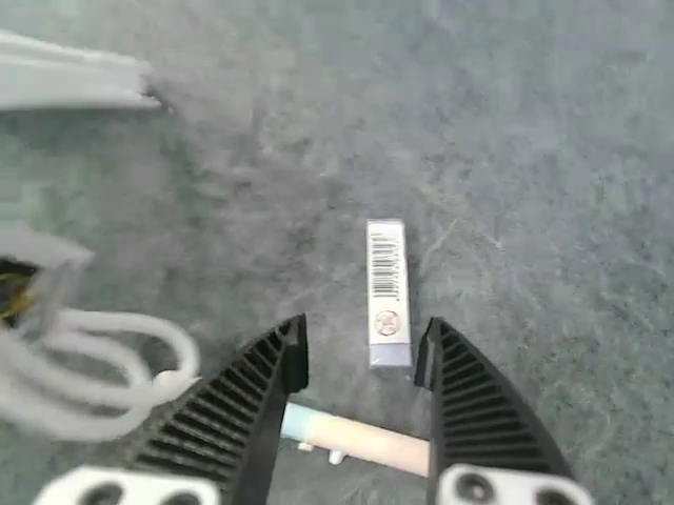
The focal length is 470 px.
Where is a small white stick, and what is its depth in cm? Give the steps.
Position in the image: (387, 296)
Edges: (383, 219), (391, 366)
Size in pixels = sqrt((391 - 383)^2 + (366 - 219)^2) = 147 px
Real size ≈ 6.4 cm
Distance = focal length * real size / size in pixels = 470 * 6.4 / 147 = 20.5 cm
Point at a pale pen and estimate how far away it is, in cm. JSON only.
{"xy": [358, 440], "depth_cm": 18.2}
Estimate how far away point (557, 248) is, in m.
0.212
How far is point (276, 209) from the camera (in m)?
0.221
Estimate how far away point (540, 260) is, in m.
0.210
